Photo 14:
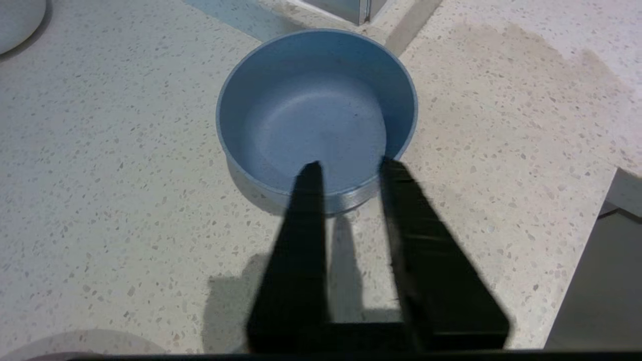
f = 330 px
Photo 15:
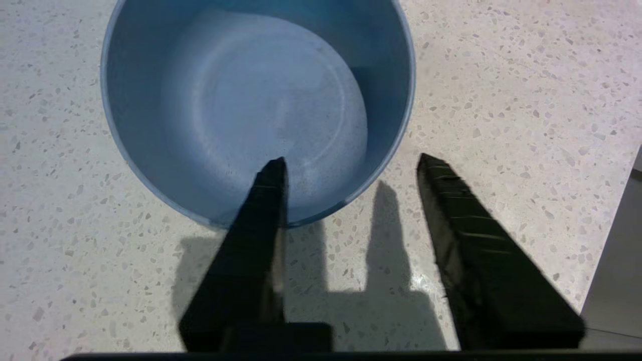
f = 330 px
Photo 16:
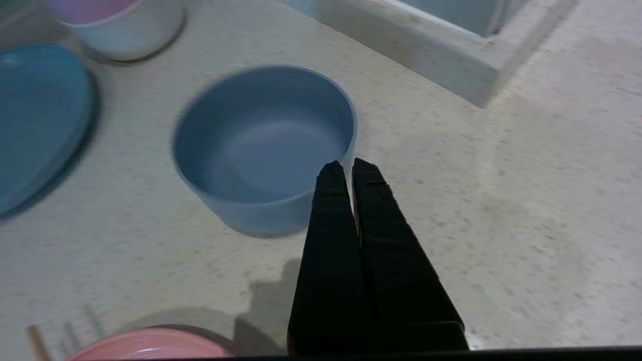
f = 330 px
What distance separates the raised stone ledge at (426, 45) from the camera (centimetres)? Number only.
25.5
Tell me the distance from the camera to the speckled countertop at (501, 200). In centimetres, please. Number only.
22.0
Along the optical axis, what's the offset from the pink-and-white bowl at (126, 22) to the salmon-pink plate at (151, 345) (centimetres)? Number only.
-11.6
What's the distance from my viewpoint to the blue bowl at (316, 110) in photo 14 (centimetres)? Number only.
24.7
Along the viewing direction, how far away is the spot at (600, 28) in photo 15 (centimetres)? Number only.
20.0
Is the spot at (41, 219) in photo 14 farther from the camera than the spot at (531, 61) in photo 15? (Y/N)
Y.
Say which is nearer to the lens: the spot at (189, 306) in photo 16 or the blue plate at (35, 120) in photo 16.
spot at (189, 306) in photo 16
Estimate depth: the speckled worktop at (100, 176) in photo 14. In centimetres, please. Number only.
25.2
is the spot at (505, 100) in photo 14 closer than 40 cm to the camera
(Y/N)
Y.
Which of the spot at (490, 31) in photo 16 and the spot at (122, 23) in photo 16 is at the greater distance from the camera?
spot at (122, 23) in photo 16
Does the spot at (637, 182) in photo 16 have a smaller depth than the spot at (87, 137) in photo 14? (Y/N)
Y.
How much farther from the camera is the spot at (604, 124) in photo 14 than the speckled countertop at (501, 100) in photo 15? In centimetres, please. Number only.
4.7
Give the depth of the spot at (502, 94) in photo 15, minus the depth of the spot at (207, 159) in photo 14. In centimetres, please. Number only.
-6.1
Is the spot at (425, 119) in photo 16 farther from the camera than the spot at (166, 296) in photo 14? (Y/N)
Y.
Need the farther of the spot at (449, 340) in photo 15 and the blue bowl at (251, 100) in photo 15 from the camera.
blue bowl at (251, 100) in photo 15
